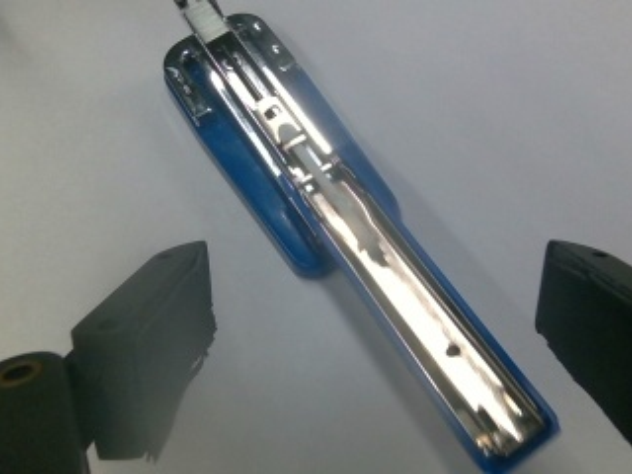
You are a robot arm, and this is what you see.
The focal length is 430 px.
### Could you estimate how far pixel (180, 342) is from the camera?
Estimated at 0.078 meters.

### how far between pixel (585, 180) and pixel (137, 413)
That's roughly 0.175 meters.

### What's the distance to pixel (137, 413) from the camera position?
It's about 0.065 meters away.

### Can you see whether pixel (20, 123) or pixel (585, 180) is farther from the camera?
Farther: pixel (20, 123)

